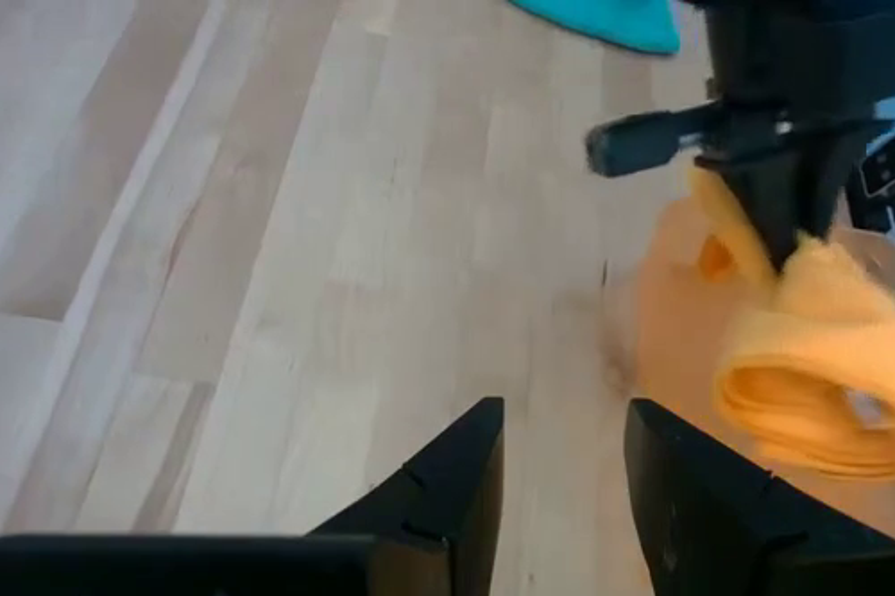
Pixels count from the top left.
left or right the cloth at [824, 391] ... Right
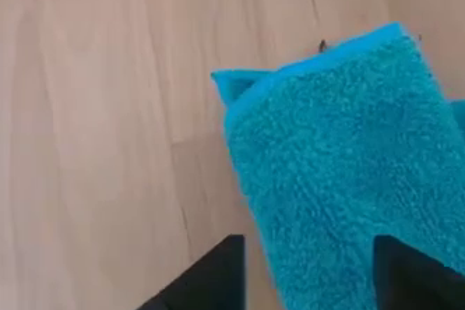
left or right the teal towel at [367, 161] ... Right
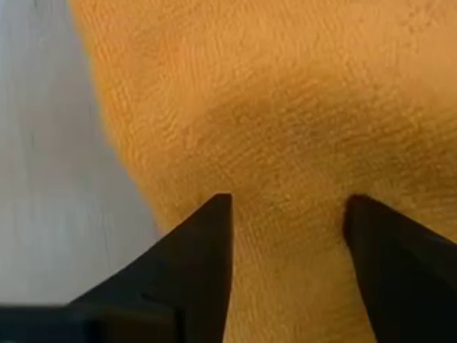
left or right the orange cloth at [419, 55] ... Right
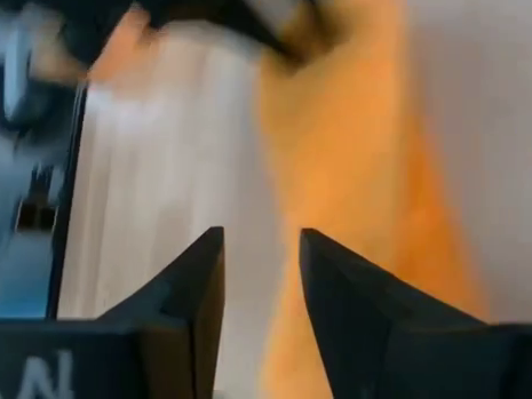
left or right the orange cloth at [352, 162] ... Right
